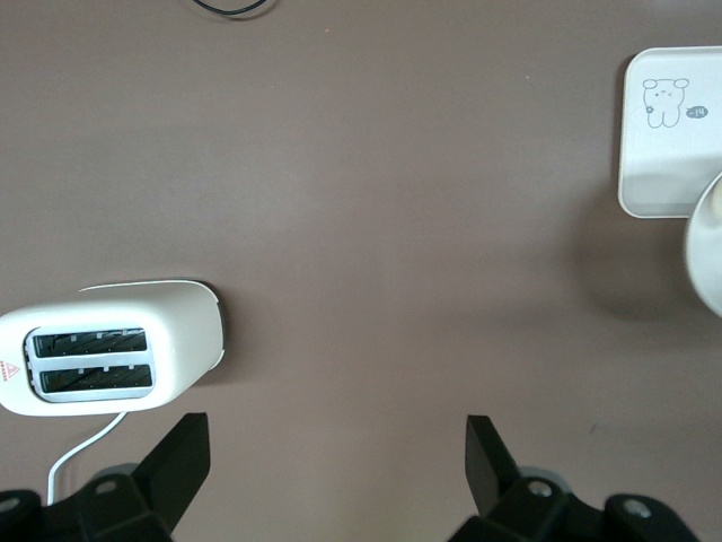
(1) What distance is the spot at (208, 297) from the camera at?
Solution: 24 inches
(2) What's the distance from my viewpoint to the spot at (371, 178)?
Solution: 24 inches
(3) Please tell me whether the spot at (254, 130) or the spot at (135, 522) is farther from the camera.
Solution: the spot at (254, 130)
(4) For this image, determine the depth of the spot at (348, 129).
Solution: 24 inches
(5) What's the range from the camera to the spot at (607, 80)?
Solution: 23 inches
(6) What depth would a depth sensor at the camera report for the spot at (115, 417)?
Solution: 26 inches
